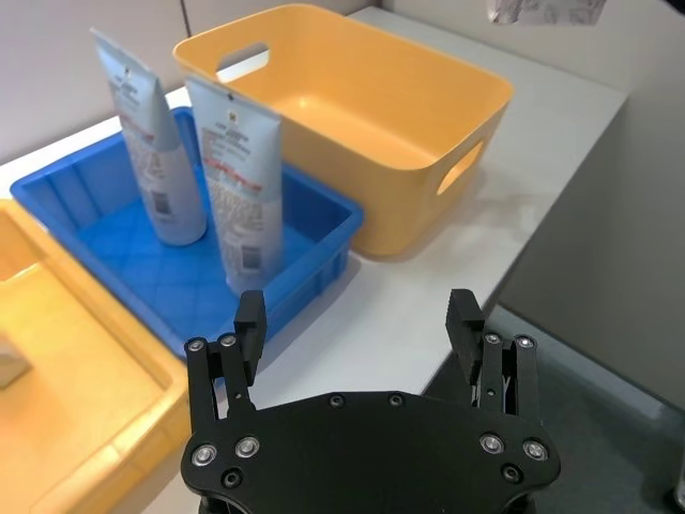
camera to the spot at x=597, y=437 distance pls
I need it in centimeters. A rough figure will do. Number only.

119

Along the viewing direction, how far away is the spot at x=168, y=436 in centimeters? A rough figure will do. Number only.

25

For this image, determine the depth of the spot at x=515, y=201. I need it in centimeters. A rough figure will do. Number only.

50

